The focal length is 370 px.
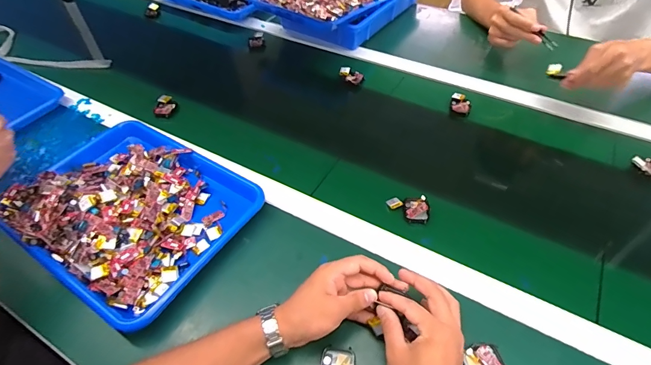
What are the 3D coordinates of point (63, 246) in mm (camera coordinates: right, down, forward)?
(-350, 85, 513)

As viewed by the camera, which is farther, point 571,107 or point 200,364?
point 571,107

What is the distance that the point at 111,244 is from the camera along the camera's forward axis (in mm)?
504

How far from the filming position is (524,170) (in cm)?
100.3

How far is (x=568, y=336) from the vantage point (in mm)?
420

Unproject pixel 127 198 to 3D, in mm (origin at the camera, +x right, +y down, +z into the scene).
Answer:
(-284, 22, 547)

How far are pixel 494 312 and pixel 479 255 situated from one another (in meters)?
0.09

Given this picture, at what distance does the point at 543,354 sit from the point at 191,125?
674 millimetres

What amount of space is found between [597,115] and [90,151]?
2.947 ft

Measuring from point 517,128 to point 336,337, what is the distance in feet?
2.07

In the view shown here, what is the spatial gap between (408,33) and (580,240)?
71.0cm

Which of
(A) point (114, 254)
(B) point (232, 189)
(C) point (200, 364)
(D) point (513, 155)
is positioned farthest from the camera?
(D) point (513, 155)

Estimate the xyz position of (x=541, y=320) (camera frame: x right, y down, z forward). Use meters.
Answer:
(0.259, 0.166, 0.436)

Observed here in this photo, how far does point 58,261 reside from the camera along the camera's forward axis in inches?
19.35

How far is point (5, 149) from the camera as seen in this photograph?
0.49 meters

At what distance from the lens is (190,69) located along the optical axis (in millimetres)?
2025

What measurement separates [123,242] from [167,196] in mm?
85

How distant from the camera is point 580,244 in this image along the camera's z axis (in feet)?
3.18

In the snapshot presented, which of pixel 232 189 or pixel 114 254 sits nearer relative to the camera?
pixel 114 254

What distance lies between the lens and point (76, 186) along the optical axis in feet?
1.84

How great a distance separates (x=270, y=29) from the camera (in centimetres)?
93.5

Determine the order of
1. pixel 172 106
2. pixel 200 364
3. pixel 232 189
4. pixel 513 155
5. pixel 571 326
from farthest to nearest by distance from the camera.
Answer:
pixel 513 155 > pixel 172 106 > pixel 232 189 > pixel 571 326 > pixel 200 364

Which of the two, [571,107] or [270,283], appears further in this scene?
[571,107]
